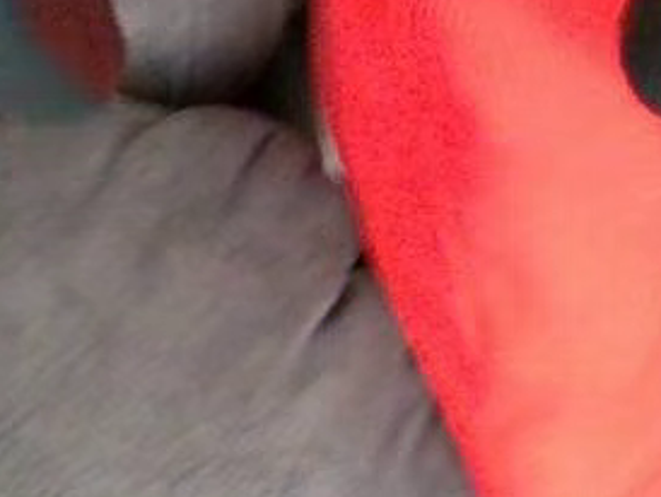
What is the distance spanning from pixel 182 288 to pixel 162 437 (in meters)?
0.031

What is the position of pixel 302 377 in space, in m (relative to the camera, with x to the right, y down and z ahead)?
(-0.006, 0.028, 0.216)

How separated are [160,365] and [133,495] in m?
0.026

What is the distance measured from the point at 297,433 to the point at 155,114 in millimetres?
87

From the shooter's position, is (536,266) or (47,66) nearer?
(47,66)

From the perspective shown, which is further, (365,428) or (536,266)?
(365,428)

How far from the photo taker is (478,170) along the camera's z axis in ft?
0.557

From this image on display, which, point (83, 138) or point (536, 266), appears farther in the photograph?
point (83, 138)

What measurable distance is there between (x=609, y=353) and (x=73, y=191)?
0.402 ft

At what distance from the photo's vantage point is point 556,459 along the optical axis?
8.63 inches

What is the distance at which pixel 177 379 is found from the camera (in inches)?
8.06

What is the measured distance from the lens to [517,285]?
0.609ft

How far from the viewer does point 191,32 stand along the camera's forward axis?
0.828ft

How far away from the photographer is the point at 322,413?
0.217 metres

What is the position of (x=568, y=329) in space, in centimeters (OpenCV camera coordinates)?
(4.8, 1.6, 19.4)

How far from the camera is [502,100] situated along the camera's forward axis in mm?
161

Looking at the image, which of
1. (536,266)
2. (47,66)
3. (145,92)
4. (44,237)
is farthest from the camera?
(145,92)

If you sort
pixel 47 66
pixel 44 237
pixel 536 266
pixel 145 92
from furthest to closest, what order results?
pixel 145 92
pixel 44 237
pixel 536 266
pixel 47 66

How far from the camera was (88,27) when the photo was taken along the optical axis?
8.9 cm

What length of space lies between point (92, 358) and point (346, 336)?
0.192 ft

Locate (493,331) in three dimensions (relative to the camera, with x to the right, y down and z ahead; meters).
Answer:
(0.032, 0.016, 0.193)

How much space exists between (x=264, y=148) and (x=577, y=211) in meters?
0.097

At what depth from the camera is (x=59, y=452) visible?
0.653ft
